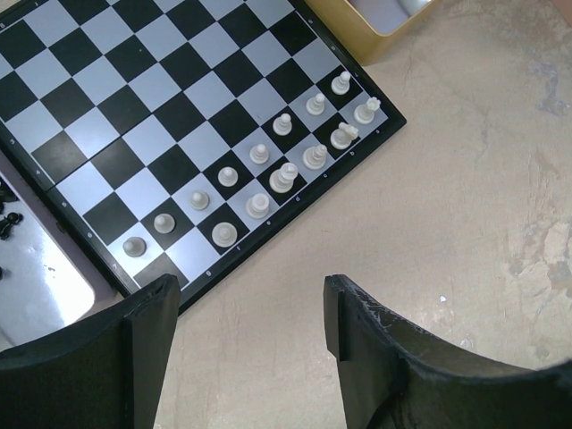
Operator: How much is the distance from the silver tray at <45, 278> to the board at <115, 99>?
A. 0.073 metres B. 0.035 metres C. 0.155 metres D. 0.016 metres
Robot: C
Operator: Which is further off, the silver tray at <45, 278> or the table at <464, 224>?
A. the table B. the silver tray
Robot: A
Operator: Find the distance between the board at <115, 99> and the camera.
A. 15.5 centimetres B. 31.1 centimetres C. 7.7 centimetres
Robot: B
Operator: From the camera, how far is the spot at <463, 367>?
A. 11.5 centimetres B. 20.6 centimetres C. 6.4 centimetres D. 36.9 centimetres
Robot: C
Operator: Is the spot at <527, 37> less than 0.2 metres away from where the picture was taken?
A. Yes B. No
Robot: B
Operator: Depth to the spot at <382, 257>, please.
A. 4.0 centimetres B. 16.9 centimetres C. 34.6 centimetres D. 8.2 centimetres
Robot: C
